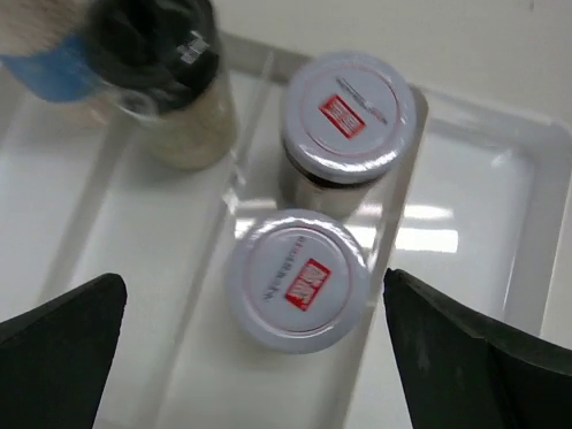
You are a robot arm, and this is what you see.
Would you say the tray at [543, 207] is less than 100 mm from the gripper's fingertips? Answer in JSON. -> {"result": false}
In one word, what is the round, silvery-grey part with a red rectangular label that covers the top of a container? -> Lid
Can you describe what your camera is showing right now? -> I'm looking down at a few small containers in and around white, shallow, tray-like compartments. Two have silvery lids with red labels, and another near the upper left has a black top. My two dark gripper fingers show at the lower left and lower right.
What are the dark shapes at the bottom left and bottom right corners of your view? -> Your gripper's fingers
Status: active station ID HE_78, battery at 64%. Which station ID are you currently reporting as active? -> HE_78
